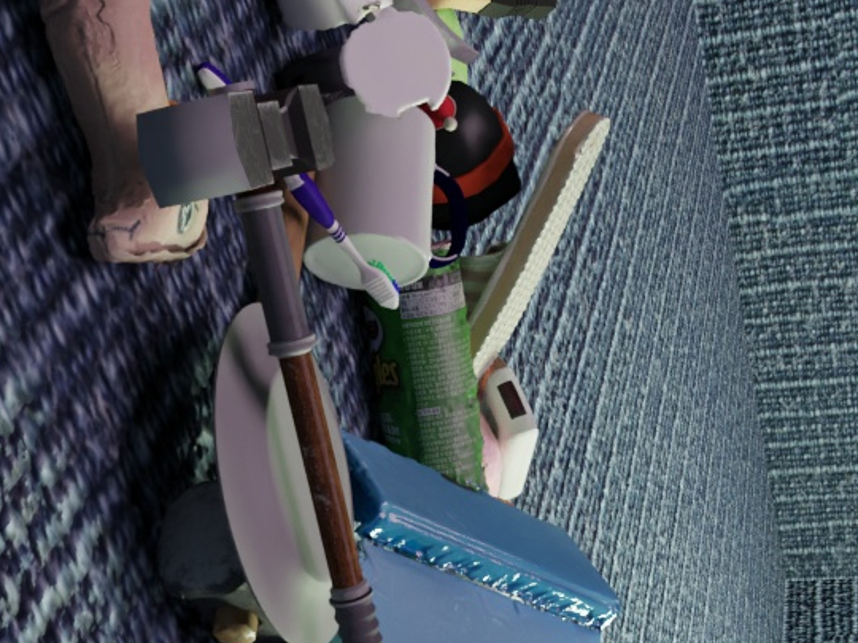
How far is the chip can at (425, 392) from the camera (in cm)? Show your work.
Edges: (450, 262), (479, 494)
Physical size across the view ≈ 16.2 cm
Apparent size = sqrt((479 - 450)^2 + (494 - 262)^2) = 234 px
Focal length ≈ 1460 px
Depth = focal length * physical size / apparent size = 1460 * 16.2 / 234 = 101.1 cm
